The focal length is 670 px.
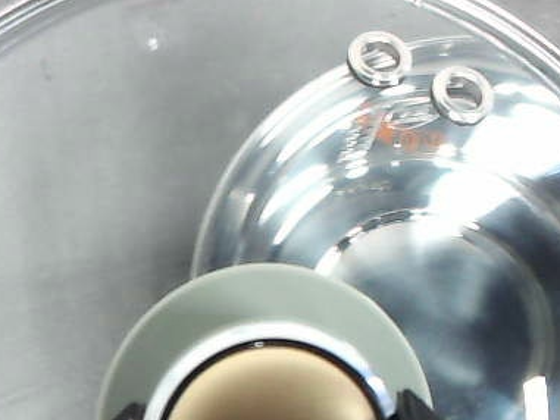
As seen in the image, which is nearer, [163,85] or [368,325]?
[368,325]

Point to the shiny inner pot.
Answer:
(454, 301)

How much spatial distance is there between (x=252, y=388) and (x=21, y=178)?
1.240ft

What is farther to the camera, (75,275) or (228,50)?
(228,50)

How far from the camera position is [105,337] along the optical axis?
0.401m

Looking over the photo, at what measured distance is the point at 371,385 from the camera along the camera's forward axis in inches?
3.64

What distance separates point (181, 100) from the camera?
1.468ft

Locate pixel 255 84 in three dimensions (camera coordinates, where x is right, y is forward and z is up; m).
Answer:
(-0.017, 0.452, 0.084)

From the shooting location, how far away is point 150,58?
0.457m

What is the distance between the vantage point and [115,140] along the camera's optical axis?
438mm

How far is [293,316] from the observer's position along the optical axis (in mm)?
106

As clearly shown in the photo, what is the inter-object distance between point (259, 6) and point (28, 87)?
0.538 feet

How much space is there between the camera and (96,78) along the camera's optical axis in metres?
0.452

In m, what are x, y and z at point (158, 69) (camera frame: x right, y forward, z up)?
(-0.081, 0.454, 0.093)

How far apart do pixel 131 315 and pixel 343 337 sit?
0.320 metres

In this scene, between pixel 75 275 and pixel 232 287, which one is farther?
pixel 75 275

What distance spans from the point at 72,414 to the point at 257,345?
1.092 ft

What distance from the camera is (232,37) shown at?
462 millimetres
